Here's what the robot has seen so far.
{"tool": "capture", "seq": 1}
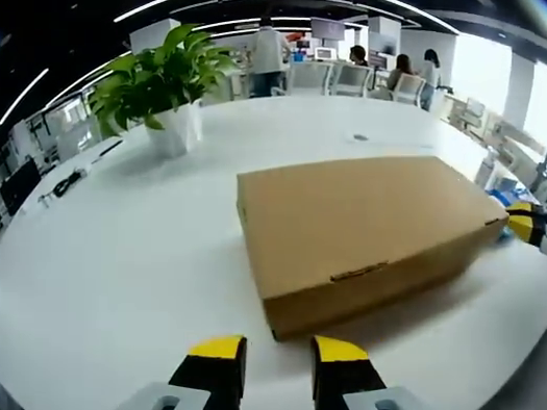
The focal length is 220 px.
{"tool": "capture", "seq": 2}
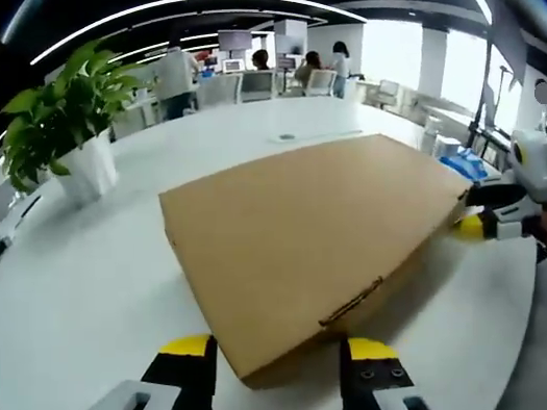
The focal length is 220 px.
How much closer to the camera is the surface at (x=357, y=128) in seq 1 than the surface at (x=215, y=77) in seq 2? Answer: 120.2 cm
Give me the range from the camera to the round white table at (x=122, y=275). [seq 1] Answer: approximately 24.9 cm
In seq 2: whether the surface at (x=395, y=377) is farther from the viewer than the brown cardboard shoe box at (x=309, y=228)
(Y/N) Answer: N
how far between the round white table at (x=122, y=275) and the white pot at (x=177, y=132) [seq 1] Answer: approximately 36.2 cm
